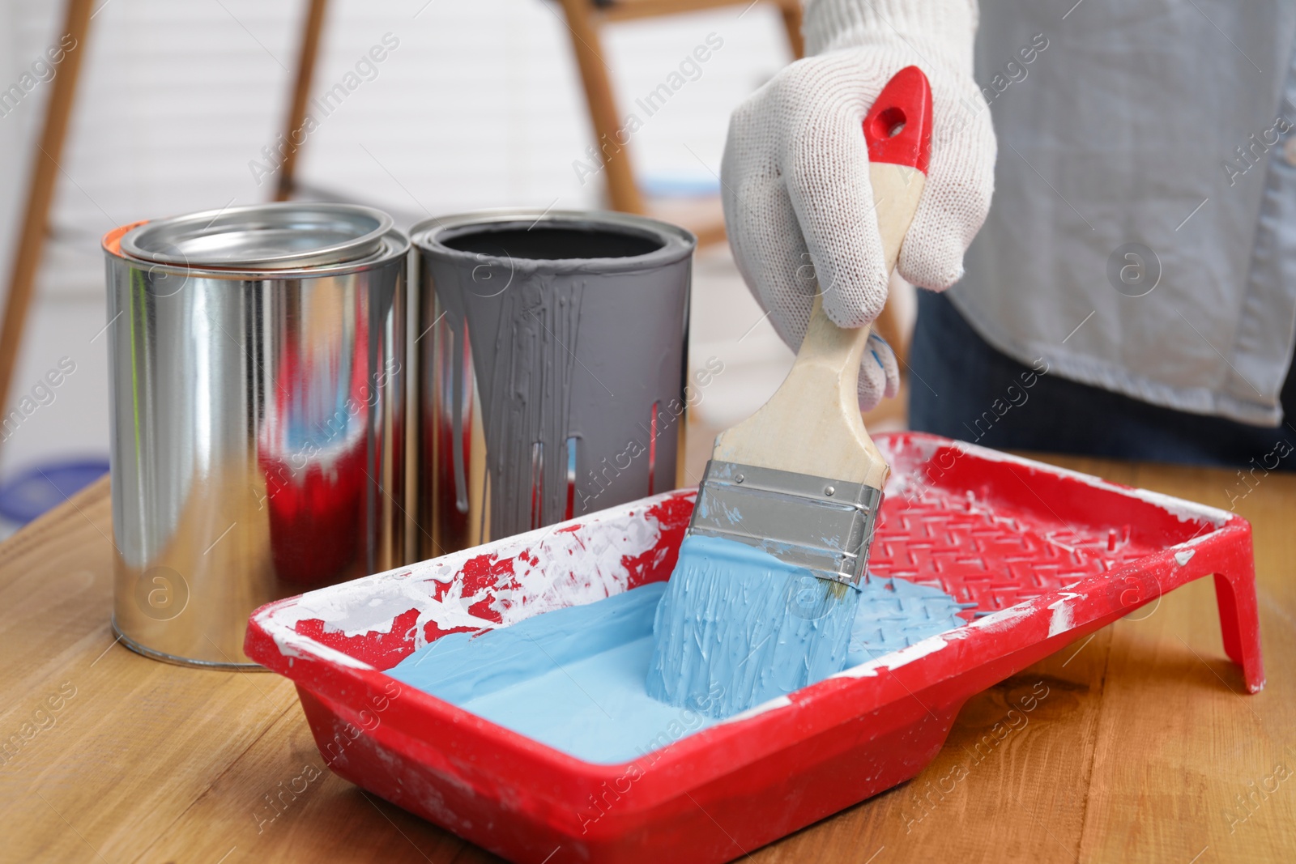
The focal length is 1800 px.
1. Planning a pinch grasp on the paint brush near x=792, y=491: how wide is it in mm?
53
2. Camera-to-metal can lid near x=262, y=237 range in mm?
595
3. Find the real distance, not the image one, between the wooden brush handle near x=833, y=350 and the metal can lid near x=262, y=237. In mm, please.
192
4. From end to end, how long is the paint brush near x=792, y=491 in mm?
204
